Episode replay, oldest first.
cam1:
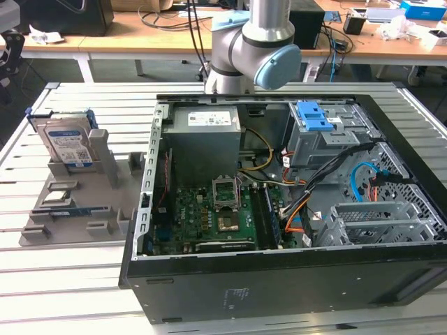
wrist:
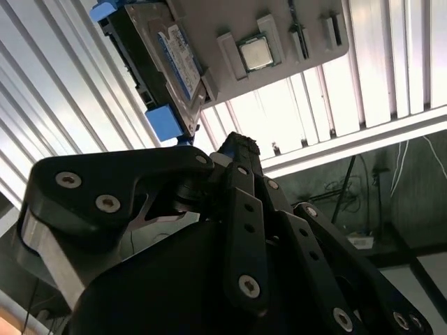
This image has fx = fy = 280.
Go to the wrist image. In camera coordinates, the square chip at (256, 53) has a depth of 31.6 cm.
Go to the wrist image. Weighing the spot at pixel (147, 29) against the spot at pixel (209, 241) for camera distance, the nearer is the spot at pixel (209, 241).
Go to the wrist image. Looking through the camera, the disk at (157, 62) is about 19.6 cm away.
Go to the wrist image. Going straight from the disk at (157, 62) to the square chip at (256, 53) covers 15.8 cm.
